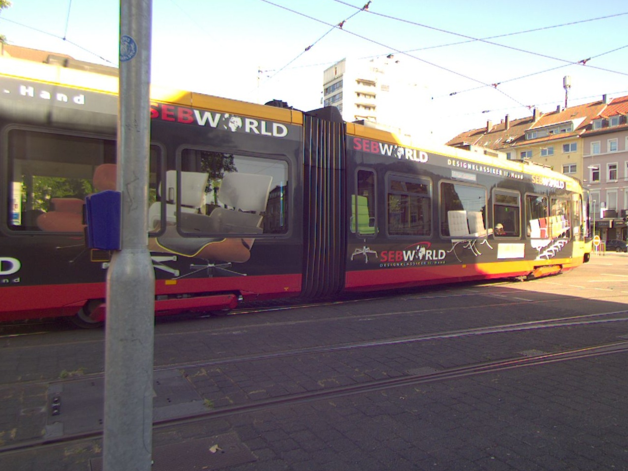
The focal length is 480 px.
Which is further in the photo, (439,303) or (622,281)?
(622,281)

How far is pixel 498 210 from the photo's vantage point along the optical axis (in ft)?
57.2

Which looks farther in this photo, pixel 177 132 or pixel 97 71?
pixel 177 132

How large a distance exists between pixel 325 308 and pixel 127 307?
10.3ft

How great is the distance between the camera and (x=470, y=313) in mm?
7755

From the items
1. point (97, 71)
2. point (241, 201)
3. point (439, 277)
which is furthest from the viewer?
point (439, 277)

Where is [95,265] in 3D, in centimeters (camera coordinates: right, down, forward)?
(-278, 37, 638)

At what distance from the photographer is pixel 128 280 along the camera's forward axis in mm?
6610

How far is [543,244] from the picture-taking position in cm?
1421

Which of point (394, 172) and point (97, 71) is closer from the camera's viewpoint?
point (97, 71)

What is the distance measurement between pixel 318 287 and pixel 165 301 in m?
2.74

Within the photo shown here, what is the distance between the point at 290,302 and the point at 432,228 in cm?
369

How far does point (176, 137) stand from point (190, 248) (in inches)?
60.1

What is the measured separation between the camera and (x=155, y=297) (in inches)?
268

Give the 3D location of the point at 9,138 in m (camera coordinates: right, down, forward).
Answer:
(-3.56, -1.09, 5.86)

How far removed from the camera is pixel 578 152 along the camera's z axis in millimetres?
61612

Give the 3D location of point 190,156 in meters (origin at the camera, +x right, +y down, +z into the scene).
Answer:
(-1.78, -1.09, 7.09)

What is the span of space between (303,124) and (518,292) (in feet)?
19.5

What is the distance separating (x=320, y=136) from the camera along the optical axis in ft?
27.9

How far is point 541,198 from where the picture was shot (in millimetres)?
14344

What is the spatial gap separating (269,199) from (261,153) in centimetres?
72

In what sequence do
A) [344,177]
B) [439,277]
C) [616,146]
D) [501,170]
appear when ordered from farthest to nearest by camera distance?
[616,146], [501,170], [439,277], [344,177]

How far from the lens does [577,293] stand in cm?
1043
